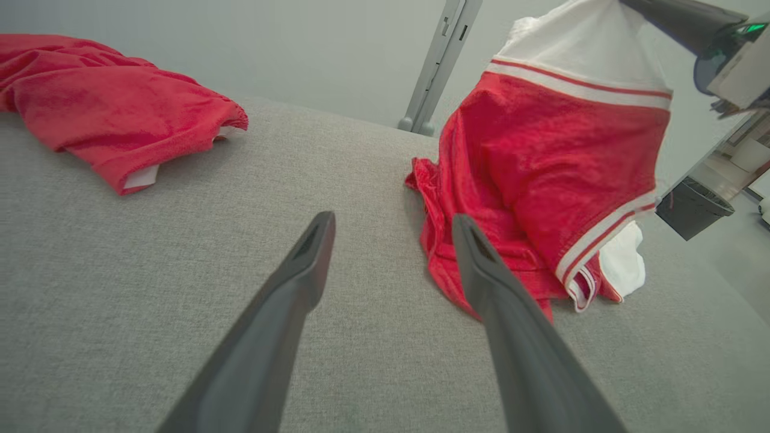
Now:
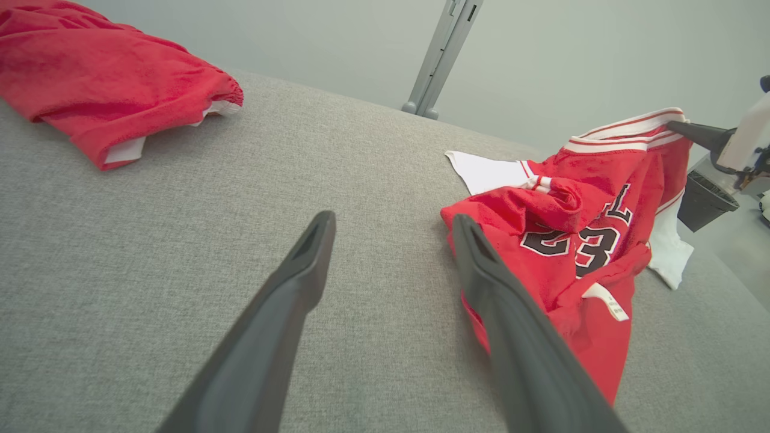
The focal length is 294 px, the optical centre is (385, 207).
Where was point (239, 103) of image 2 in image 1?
[244, 128]
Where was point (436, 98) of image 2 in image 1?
[432, 112]
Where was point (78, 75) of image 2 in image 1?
[98, 109]
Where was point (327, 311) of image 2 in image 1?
[327, 321]
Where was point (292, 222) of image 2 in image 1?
[294, 239]
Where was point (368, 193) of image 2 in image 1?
[364, 210]
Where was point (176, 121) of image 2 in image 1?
[188, 149]
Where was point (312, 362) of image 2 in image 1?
[313, 368]
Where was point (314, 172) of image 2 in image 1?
[314, 191]
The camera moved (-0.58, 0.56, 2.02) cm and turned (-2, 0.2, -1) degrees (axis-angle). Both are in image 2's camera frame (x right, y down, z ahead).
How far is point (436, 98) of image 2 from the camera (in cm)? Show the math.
Same point in image 1: (432, 112)
Lens distortion: small
Without the rotation = (432, 112) rotated by (2, -0.2, 1) degrees = (433, 101)
Shift in x = 433 - 436 = -3 px, too small to triangulate
Depth by eye ≈ 82.4 cm
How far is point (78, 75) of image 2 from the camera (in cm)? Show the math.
Same point in image 1: (98, 109)
Lens distortion: too large to triangulate
Depth by eye ≈ 19.2 cm
